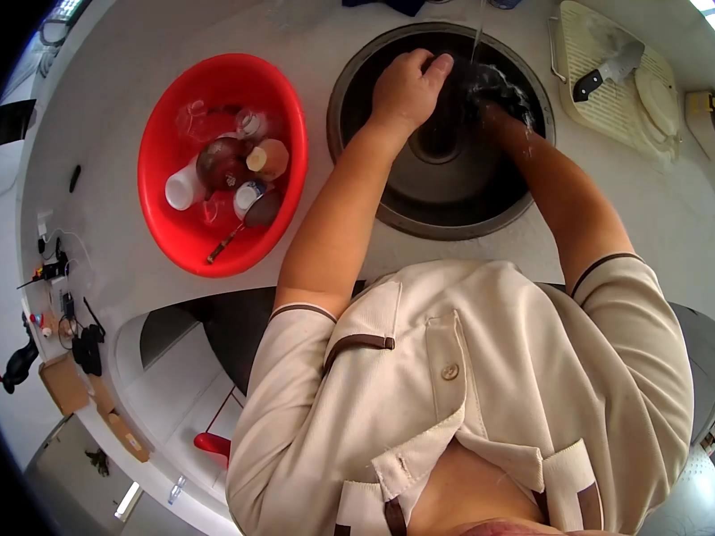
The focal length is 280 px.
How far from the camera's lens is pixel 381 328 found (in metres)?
0.213

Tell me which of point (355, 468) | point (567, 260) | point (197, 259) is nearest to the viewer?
point (355, 468)

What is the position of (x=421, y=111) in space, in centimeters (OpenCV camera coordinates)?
(6.1, -15.8, 24.2)

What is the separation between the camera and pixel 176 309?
160.6cm

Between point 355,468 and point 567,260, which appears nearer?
point 355,468

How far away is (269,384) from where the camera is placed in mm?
199

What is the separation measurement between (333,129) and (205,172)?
0.647 feet

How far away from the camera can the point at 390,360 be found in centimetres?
19.1

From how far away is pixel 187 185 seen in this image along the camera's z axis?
352mm

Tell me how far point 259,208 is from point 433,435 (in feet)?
1.122

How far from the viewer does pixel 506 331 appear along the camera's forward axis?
0.170 m

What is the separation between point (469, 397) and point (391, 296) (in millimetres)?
125

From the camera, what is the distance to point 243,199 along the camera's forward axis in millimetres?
356

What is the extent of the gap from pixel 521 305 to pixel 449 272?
0.390ft

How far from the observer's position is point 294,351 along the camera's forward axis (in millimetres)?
221

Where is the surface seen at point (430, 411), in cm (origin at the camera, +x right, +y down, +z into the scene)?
(4.6, 9.6, 16.1)

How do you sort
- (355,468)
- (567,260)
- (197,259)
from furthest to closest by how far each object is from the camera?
(197,259) → (567,260) → (355,468)

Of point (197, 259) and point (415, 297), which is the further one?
point (197, 259)

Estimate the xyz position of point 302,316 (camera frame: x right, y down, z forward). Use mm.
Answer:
(-52, 44, 249)

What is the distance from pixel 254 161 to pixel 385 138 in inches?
7.47

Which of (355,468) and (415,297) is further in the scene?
(415,297)

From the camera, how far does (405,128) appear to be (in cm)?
24.5

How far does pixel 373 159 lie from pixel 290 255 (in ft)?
0.425
